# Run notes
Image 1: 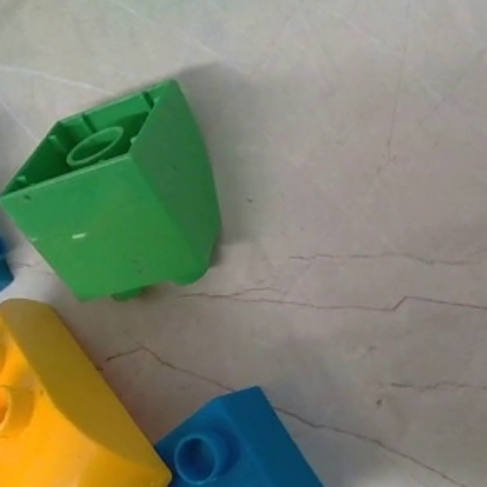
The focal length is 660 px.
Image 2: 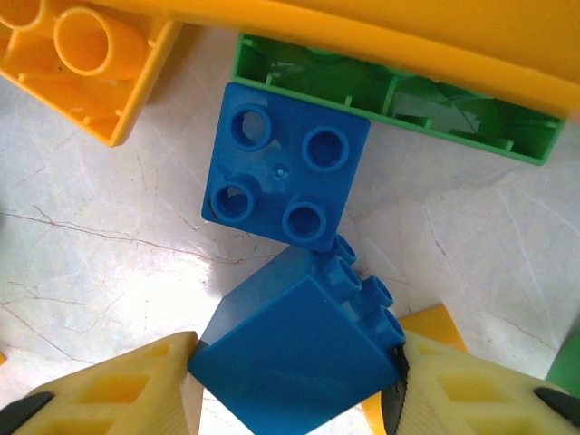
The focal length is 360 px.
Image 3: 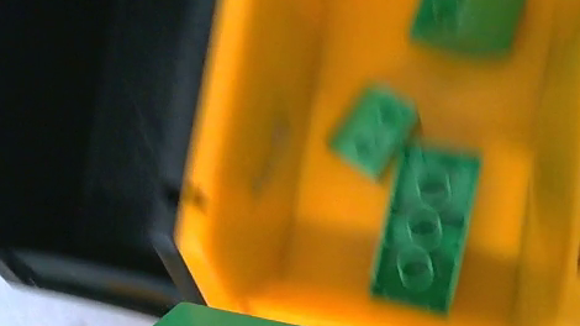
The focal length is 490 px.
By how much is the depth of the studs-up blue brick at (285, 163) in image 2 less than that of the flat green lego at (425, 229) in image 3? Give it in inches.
4.4 inches
